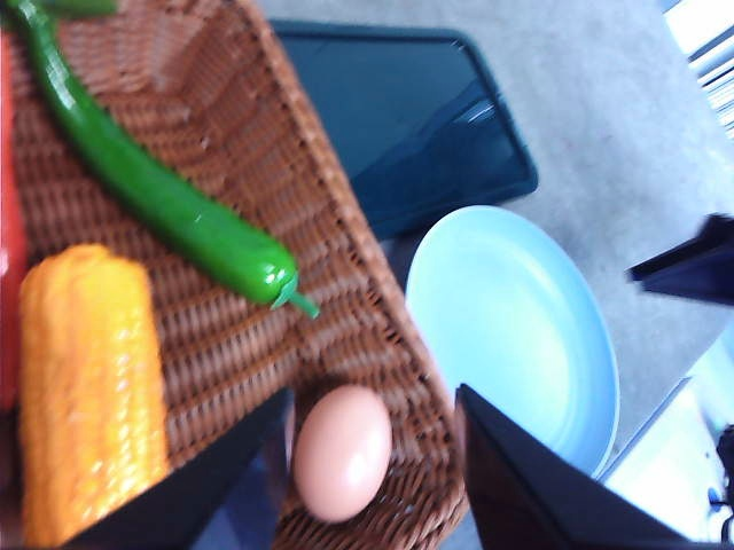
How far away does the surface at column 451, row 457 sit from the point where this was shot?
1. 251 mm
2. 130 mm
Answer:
1
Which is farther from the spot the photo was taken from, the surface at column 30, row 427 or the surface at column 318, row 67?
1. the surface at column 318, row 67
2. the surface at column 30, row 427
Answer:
1
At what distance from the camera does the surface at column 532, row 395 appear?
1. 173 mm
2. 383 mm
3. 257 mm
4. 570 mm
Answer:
2
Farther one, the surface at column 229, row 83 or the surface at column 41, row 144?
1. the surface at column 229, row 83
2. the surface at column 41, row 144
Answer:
1
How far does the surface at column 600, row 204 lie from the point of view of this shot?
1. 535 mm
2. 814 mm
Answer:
1
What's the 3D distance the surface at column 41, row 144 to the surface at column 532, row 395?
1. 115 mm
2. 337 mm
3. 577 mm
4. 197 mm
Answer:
2
